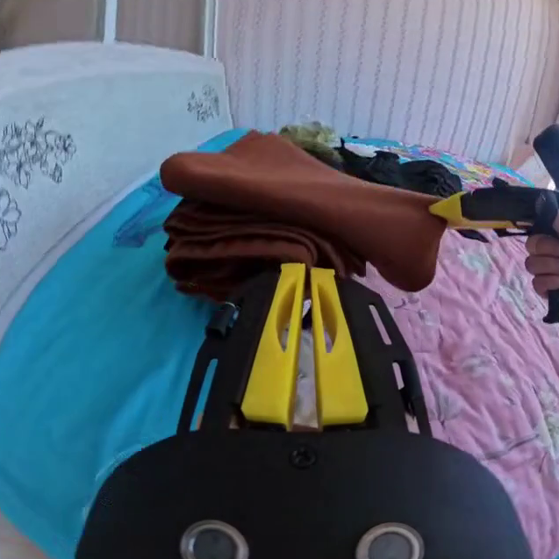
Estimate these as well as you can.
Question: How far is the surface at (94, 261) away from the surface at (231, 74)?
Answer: approx. 159.7 cm

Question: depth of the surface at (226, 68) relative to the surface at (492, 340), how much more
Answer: approx. 98.2 cm

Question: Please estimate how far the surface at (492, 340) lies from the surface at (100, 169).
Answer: approx. 100.7 cm

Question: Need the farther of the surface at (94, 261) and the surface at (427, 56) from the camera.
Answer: the surface at (427, 56)

